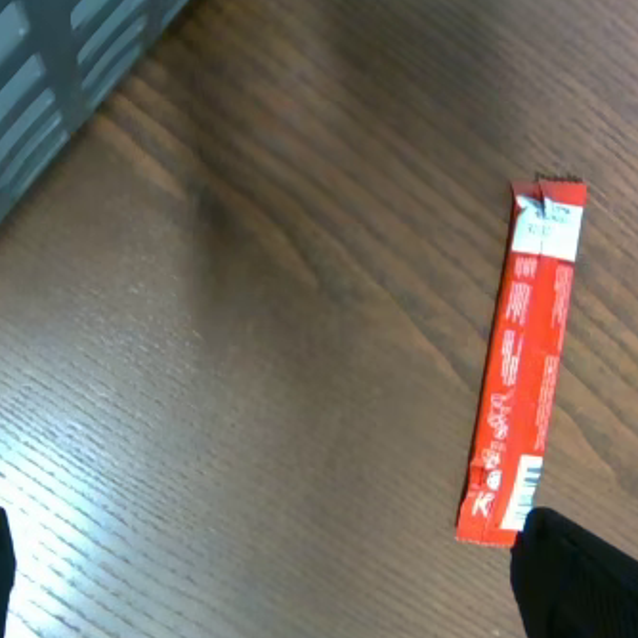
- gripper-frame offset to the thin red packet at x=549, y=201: Right 4.9 in, then up 0.1 in, then forward 7.4 in
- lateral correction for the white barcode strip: Right
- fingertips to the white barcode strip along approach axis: 5.4 in
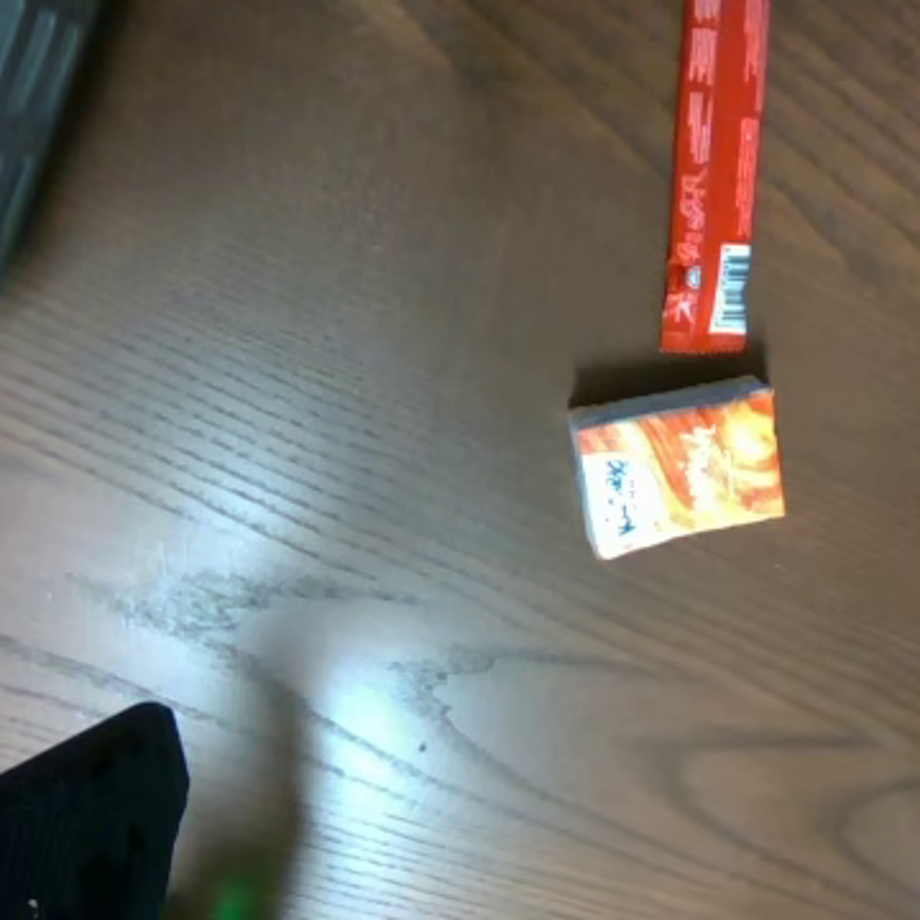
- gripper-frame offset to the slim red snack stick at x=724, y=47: Right 2.0 in, then up 2.9 in, then forward 9.6 in
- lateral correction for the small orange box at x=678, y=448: Right
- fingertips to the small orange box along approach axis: 7.7 in
